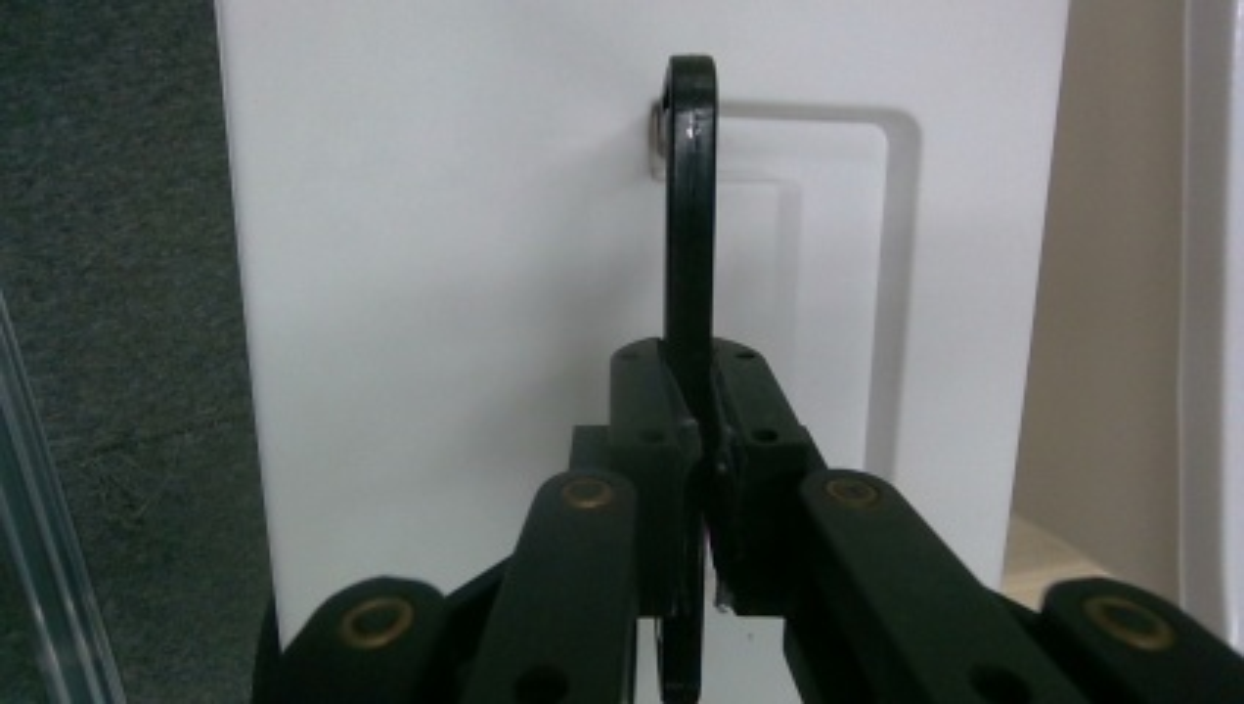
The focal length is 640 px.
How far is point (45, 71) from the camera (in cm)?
76.0
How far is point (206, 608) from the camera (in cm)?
87.2
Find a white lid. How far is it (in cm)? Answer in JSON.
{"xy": [441, 221], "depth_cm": 16.6}
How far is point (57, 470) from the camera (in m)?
0.82
